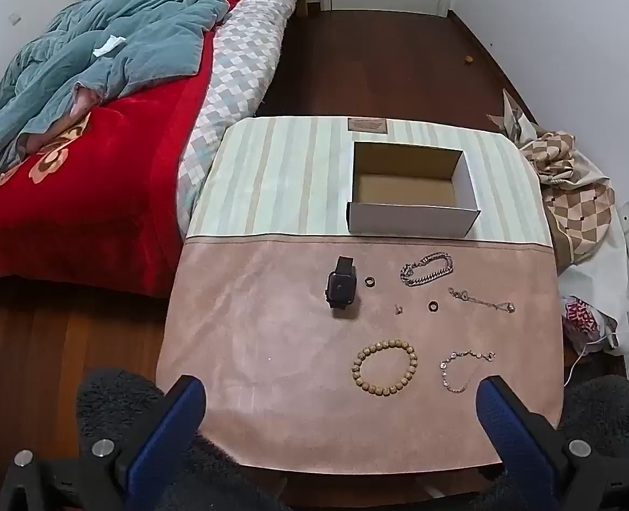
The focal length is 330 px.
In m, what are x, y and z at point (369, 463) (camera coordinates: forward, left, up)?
(0.331, -0.062, -0.246)

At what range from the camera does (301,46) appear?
1642 mm

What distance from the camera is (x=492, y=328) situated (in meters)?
0.40

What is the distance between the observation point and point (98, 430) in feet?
0.93

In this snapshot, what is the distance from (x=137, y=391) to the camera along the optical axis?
340mm

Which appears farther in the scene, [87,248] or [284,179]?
[87,248]

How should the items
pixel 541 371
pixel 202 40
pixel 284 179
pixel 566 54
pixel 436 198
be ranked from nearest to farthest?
pixel 541 371 → pixel 436 198 → pixel 284 179 → pixel 202 40 → pixel 566 54

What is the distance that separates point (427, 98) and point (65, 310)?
1736mm

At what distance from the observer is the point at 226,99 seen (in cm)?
65.1

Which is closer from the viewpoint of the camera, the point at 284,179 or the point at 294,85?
the point at 284,179

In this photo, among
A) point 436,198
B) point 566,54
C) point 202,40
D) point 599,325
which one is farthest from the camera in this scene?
point 566,54

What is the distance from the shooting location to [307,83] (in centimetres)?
142.8

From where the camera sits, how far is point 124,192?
513mm

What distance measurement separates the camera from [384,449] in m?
0.34

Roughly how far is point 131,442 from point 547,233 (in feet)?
1.97

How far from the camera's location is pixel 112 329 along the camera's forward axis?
90.4cm

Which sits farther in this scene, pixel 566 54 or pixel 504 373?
pixel 566 54

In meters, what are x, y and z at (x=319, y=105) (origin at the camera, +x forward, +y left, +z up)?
(1.336, -0.013, 0.658)

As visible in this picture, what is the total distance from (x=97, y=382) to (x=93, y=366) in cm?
71.9

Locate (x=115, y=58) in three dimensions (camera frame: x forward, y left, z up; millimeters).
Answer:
(635, 529, 526)

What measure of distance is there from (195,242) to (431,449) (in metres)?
0.45

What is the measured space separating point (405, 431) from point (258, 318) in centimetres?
23.9

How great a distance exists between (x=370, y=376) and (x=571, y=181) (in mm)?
886
